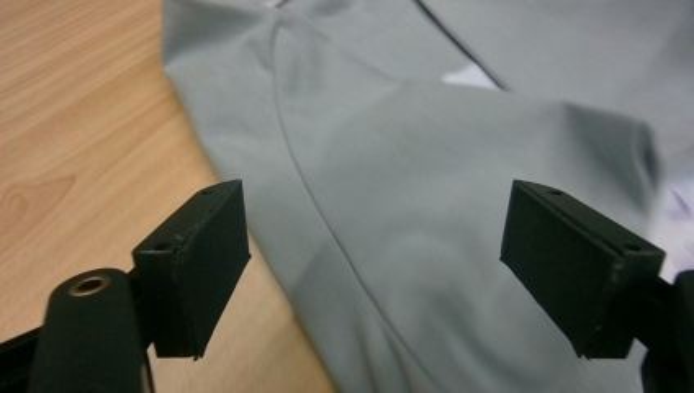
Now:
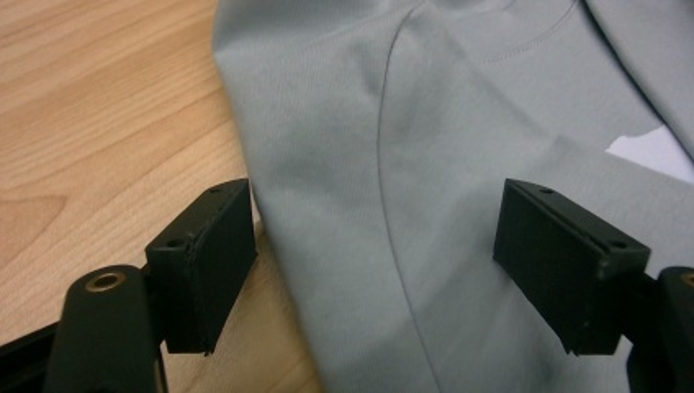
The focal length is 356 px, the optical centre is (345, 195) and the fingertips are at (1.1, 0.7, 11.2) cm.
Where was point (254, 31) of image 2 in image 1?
[188, 48]
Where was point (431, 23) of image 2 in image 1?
[299, 22]
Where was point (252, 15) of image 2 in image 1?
[185, 38]
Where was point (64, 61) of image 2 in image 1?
[59, 95]
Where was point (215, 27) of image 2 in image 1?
[161, 49]
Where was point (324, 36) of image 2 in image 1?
[231, 41]
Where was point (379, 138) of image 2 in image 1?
[275, 96]
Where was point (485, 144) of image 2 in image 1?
[354, 93]
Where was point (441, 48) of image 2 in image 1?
[310, 36]
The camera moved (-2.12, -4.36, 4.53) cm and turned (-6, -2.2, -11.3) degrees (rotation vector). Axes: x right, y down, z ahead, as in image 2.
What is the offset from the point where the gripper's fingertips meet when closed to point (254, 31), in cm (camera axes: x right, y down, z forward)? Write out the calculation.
Same point in image 1: (188, 48)
Lens distortion: small
With the camera's turn undone = (188, 48) rotated by (6, 2.2, 11.3) degrees = (233, -23)
Parallax in y = -23 - 31 = -54 px
Pixels from centre = -23 - 195 = -218 px
Depth = (focal length × move down - pixels from centre × move ahead) / parallax = (356 × (-4.36) - (-218) × 4.53) / (-54) = (-1552.16 - (-987.54)) / (-54) = -564.62 / (-54) = 10.5 cm
Right of the camera = (x - centre x) × depth / focal length = (254 - 345) × 10.5 / 356 = -2.7 cm
Down from the camera = (y - centre y) × depth / focal length = (31 - 195) × 10.5 / 356 = -4.8 cm
Offset = (right, down, depth) - fingertips = (-2.7, -4.8, 10.5) - (1.1, 0.7, 11.2) = (-3.8, -5.5, -0.7) cm
Between the fingers? no
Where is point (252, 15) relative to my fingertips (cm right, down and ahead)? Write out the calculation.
Same point in image 1: (185, 38)
Lens distortion: small
With the camera's turn undone = (185, 38) rotated by (6, 2.2, 11.3) degrees = (231, -35)
Parallax in y = -35 - 15 = -50 px
Pixels from centre = -35 - 195 = -230 px
Depth = (focal length × move down - pixels from centre × move ahead) / parallax = (356 × (-4.36) - (-230) × 4.53) / (-50) = (-1552.16 - (-1041.9)) / (-50) = -510.26 / (-50) = 10.2 cm
Right of the camera = (x - centre x) × depth / focal length = (252 - 345) × 10.2 / 356 = -2.7 cm
Down from the camera = (y - centre y) × depth / focal length = (15 - 195) × 10.2 / 356 = -5.2 cm
Offset = (right, down, depth) - fingertips = (-2.7, -5.2, 10.2) - (1.1, 0.7, 11.2) = (-3.8, -5.9, -1.0) cm
Between the fingers? no
